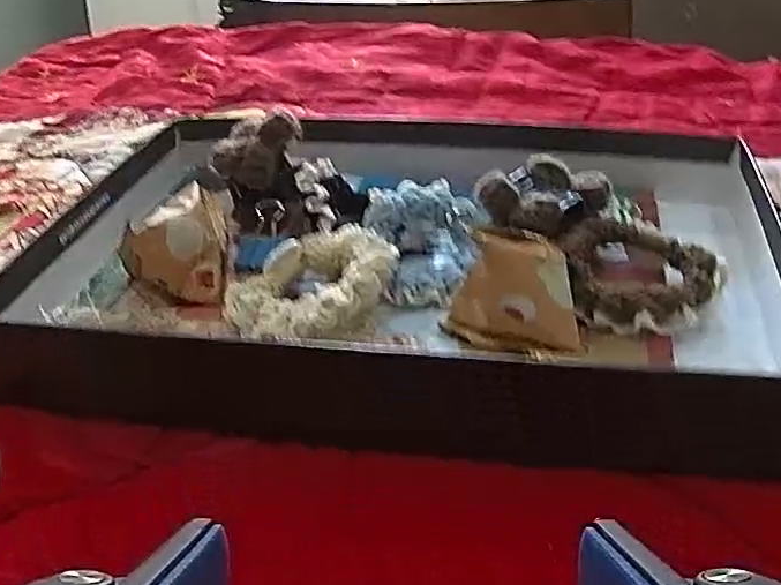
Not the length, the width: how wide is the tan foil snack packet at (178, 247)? Somewhere near 1.6 inches.
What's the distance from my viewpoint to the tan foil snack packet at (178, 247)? Maybe 13.9 inches.
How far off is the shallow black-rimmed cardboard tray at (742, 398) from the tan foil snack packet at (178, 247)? 9.1 inches
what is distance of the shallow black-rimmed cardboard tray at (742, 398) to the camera 9.9 inches, roughly.
